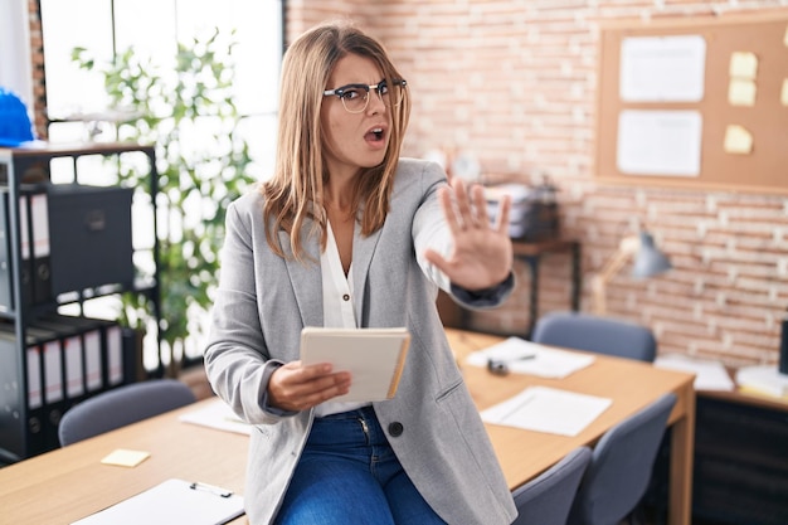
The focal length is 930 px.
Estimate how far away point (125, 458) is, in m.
2.449
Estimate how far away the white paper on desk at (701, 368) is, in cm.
419.1
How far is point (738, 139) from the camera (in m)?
4.754
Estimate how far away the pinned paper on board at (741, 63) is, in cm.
467.6
